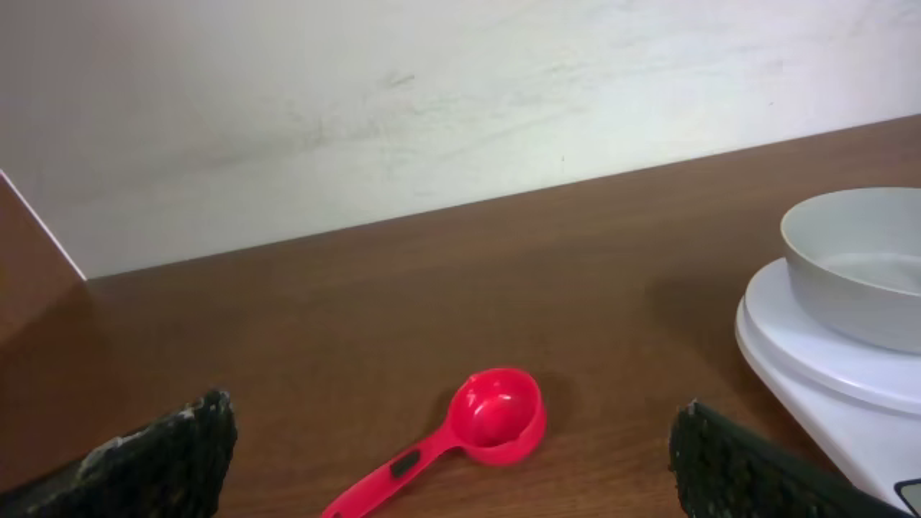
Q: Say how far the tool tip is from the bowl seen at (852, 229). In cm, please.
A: 33.0 cm
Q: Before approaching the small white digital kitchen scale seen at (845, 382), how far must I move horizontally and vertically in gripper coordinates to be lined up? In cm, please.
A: 19.9 cm right, 9.0 cm down
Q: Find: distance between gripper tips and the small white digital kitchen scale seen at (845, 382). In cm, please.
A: 24.8 cm
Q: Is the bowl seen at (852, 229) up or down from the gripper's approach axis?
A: down
